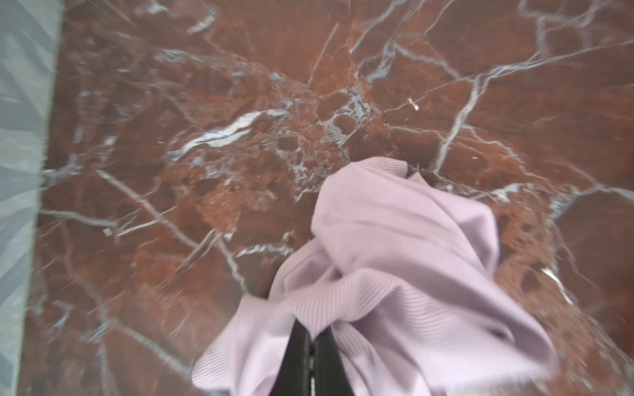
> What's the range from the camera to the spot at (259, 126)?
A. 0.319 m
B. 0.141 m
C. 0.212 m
C
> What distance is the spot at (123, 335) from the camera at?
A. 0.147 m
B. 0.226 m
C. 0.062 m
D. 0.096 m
B
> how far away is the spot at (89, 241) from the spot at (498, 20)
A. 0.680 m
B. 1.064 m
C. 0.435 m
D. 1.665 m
C
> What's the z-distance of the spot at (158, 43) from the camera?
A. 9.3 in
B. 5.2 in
A
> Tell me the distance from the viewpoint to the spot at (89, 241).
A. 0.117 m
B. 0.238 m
B
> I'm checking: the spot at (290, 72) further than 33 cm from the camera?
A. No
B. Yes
A
